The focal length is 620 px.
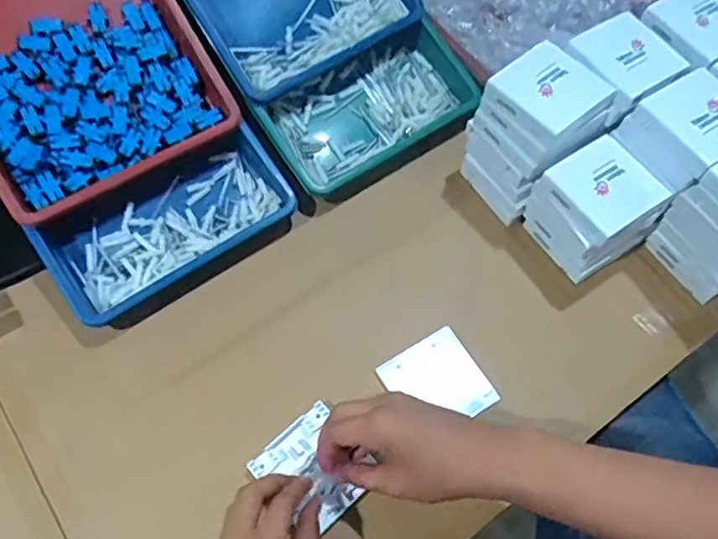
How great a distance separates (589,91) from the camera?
550 millimetres

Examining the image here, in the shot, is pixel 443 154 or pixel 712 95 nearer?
pixel 712 95

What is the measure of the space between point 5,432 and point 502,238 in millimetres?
512

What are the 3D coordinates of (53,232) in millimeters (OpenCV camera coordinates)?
(-302, -36, 609)

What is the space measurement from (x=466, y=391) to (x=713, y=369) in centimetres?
103.7

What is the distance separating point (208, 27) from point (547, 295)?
0.445 metres

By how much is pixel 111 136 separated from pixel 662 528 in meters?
0.573

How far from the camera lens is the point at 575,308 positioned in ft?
2.176

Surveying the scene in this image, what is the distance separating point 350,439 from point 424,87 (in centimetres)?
41.8

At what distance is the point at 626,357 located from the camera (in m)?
0.638

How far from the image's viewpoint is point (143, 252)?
0.615m

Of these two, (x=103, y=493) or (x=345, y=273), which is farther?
(x=345, y=273)

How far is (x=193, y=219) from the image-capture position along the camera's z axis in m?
0.633

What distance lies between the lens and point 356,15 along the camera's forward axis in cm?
68.7

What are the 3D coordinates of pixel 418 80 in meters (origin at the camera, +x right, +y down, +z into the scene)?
(0.069, -0.217, 0.705)

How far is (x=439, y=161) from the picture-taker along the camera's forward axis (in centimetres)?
68.0

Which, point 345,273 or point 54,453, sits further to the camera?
point 345,273

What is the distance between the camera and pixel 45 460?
0.546 m

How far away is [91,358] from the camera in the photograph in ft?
1.923

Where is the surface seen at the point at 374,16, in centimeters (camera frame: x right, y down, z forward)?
(1.7, -28.3, 69.0)

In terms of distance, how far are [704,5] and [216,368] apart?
0.598 meters
